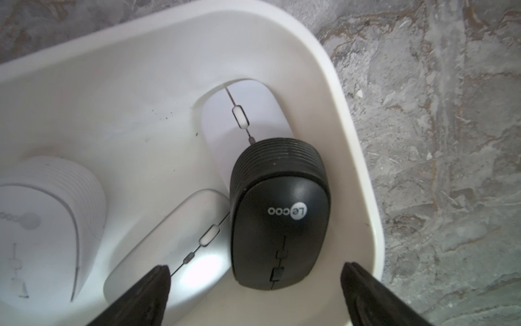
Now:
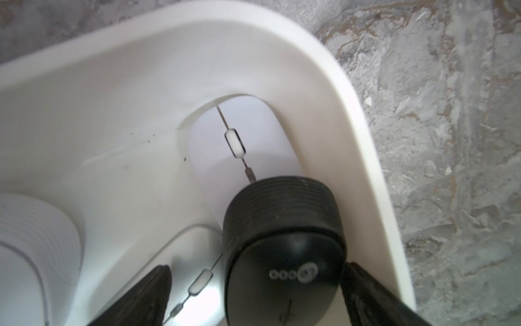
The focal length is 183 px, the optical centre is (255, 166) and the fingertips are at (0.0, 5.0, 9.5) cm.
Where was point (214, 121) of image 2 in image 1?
[223, 100]
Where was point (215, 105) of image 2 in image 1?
[224, 87]
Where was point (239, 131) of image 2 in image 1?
[244, 107]
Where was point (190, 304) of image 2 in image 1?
[200, 254]
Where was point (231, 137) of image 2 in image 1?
[237, 111]
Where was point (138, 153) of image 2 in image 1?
[157, 128]
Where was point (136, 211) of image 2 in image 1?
[154, 178]
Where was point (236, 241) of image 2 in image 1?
[242, 184]
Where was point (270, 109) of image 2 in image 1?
[270, 91]
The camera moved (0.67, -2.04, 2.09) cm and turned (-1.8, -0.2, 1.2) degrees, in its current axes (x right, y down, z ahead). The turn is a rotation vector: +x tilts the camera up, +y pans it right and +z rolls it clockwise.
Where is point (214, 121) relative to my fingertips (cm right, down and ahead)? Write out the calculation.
Match in image 1: (223, 100)
Lens distortion: small, but non-square pixels can throw off triangulation
Depth by eye ≈ 10.4 cm
Right of the camera ≈ -2.4 cm
Down from the camera ≈ -2.4 cm
Offset = (right, down, depth) - fingertips = (-2.4, -2.4, 10.4) - (0.0, 5.0, 9.5) = (-2.4, -7.4, 0.9) cm
Between the fingers? no
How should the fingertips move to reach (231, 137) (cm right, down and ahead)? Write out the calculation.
Match in image 1: (237, 111)
Lens distortion: small, but non-square pixels can throw off triangulation
Depth by eye ≈ 10.5 cm
Right of the camera = (x - centre x) · depth / focal length = (231 - 255) · 10.5 / 183 = -1.4 cm
Down from the camera = (y - centre y) · depth / focal length = (137 - 166) · 10.5 / 183 = -1.7 cm
Offset = (right, down, depth) - fingertips = (-1.4, -1.7, 10.5) - (0.0, 5.0, 9.5) = (-1.4, -6.7, 1.0) cm
Between the fingers? no
